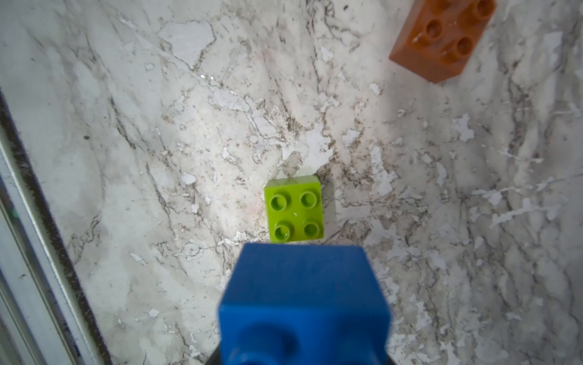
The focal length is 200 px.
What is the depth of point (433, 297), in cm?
14.5
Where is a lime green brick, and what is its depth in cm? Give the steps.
Pixel: (294, 210)
Edges: (266, 212), (322, 206)
Apparent size = √((322 − 266)² + (212 − 206)²) = 56 px
Physical size ≈ 3.1 cm
Depth = focal length × physical size / apparent size = 200 × 3.1 / 56 = 11.1 cm
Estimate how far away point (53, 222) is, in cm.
14.0
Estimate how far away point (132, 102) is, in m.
0.12
